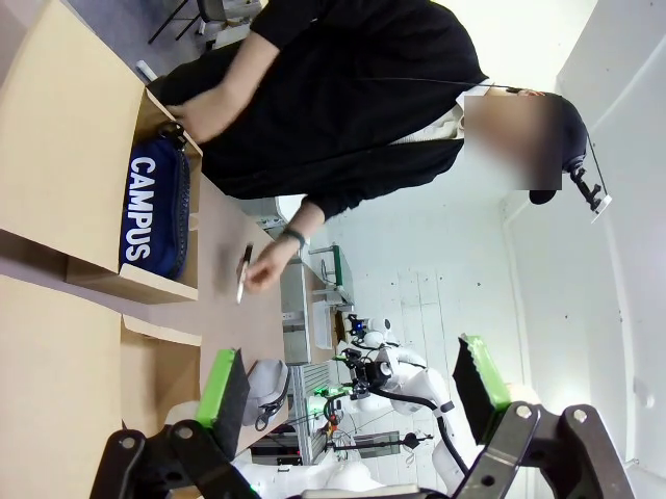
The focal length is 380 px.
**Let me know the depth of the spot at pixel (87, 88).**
29.4 centimetres

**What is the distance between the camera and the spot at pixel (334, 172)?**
78.9 centimetres

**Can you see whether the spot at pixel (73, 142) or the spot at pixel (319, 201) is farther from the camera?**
The spot at pixel (319, 201)

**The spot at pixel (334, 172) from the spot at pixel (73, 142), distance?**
56.9 centimetres

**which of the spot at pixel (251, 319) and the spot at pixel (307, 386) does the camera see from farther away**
The spot at pixel (307, 386)

